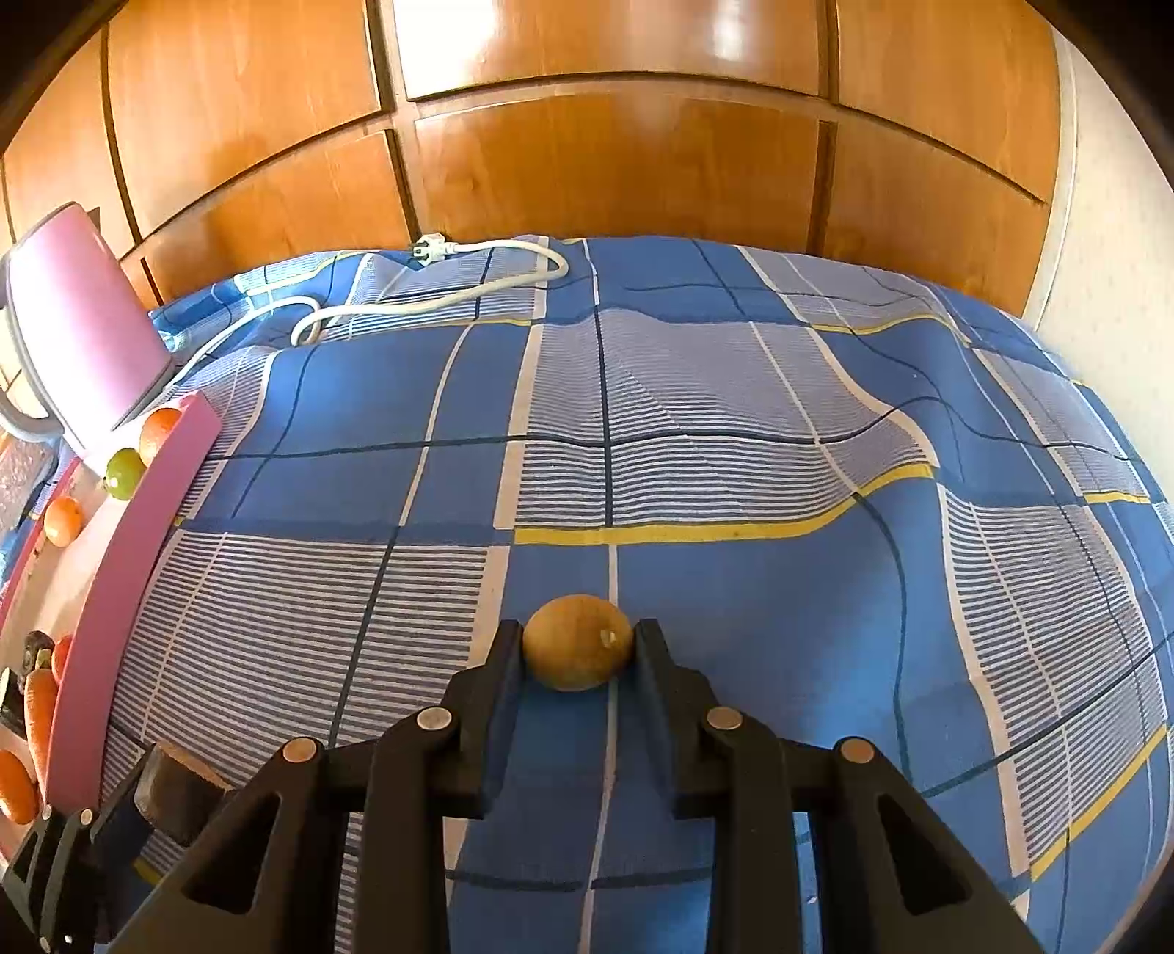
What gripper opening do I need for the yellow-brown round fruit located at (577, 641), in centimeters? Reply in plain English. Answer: The yellow-brown round fruit located at (577, 641) is roughly 2.8 cm across.
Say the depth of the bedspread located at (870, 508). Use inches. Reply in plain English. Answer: The z-distance from the camera to the bedspread located at (870, 508) is 5.2 in.
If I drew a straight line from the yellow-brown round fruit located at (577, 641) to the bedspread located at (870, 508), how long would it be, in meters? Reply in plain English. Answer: The 3D distance between the yellow-brown round fruit located at (577, 641) and the bedspread located at (870, 508) comes to 0.110 m.
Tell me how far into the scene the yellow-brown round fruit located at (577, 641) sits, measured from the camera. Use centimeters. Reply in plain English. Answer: The yellow-brown round fruit located at (577, 641) is at a depth of 10.7 cm.
